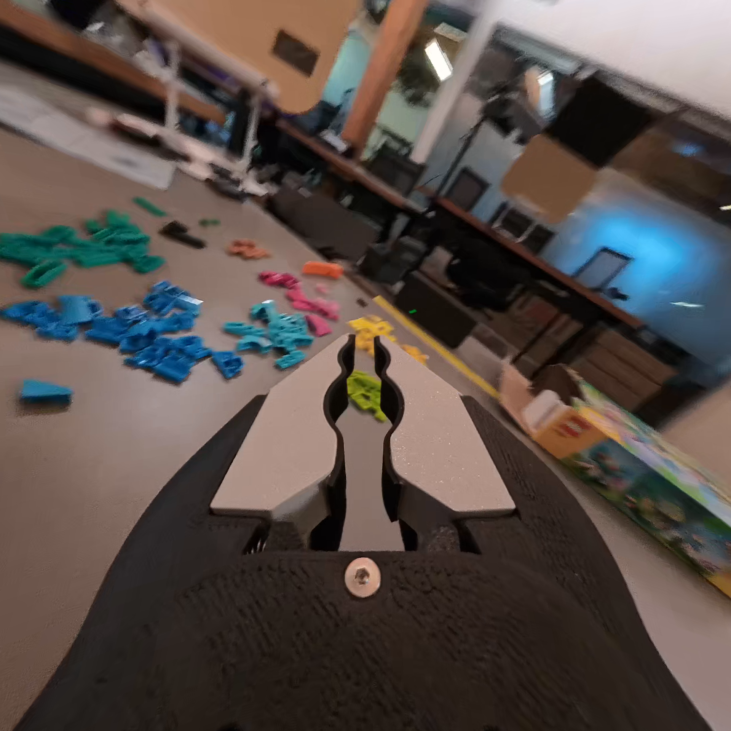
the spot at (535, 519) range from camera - 0.06 m
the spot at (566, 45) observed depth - 2.77 m
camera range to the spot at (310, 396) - 0.10 m
